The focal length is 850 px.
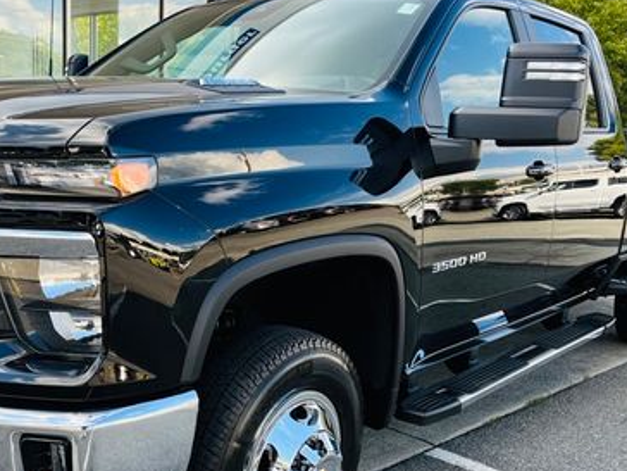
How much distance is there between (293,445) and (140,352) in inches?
29.3

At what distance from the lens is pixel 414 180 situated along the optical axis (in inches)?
120

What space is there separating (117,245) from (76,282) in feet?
0.45

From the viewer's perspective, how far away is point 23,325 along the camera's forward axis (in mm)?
2071

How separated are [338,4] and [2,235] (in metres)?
2.08

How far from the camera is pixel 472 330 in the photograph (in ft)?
12.2

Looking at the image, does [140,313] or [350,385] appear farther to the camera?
[350,385]

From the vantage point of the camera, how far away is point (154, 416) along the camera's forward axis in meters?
2.12

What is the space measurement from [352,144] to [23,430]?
1.40m

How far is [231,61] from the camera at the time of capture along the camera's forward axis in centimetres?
340

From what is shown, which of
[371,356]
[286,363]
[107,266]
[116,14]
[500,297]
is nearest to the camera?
[107,266]

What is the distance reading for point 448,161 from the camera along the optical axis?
3.18 metres

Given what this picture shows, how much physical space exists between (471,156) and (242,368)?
1326mm

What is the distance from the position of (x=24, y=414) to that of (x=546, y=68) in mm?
2004

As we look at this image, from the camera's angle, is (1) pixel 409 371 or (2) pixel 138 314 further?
(1) pixel 409 371

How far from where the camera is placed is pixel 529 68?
9.72ft

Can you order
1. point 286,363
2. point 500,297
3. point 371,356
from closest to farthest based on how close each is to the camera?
1. point 286,363
2. point 371,356
3. point 500,297

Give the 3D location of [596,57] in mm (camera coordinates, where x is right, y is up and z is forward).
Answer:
(1627, 1016, 5192)

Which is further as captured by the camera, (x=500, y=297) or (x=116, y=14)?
(x=116, y=14)

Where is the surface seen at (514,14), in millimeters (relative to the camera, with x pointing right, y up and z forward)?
(911, 1004, 4094)

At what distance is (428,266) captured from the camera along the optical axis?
3.16 meters

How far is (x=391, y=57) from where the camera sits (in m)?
3.28

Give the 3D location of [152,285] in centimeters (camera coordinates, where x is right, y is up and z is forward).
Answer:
(-41, -13, 213)
